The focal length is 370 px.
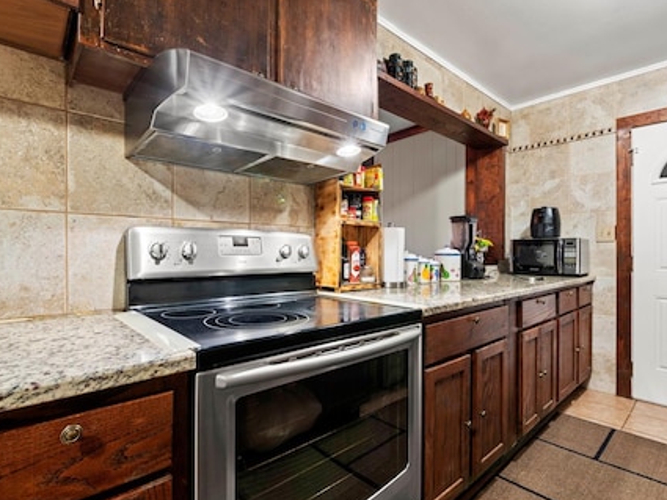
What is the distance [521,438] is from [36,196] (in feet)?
7.41

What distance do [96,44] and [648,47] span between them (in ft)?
10.1

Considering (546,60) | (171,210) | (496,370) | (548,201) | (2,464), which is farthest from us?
(548,201)

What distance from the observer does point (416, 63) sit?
2.42m

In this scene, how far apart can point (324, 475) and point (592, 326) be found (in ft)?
8.89

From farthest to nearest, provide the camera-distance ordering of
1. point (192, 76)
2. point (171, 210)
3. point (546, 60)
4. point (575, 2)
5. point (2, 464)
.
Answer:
point (546, 60) > point (575, 2) > point (171, 210) > point (192, 76) > point (2, 464)

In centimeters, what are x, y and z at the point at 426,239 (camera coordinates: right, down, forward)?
(95, -10, 385)

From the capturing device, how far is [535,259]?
285 centimetres

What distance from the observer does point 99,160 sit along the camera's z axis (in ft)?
3.93

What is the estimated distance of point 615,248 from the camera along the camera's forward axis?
275 centimetres

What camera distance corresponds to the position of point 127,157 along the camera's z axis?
49.2 inches

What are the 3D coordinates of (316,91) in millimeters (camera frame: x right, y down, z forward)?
(-60, -549, 1332)

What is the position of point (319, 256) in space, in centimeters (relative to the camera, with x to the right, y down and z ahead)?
(-7, 4, 174)

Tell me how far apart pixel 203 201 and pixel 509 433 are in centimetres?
172

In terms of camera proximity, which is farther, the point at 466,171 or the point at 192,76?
the point at 466,171

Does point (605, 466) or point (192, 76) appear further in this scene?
point (605, 466)

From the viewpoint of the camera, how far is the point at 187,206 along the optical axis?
1.37m

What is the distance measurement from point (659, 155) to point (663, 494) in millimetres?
2145

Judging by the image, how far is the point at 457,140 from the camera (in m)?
3.00

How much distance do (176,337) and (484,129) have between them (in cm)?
267

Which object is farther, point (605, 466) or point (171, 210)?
point (605, 466)

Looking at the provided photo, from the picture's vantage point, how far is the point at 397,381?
116cm

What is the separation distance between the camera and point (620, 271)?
2.72 meters
